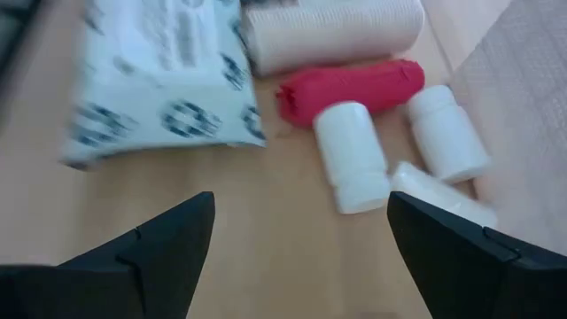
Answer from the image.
Operator: In image terms, is the red roll left of the end effector? (yes/no)
Robot: No.
Operator: For the hand to aim right at the red roll, up or down according to its camera?
Robot: Up.
Operator: In the direction the gripper is pointing, how far off is the red roll?
Robot: Approximately 4.2 inches.
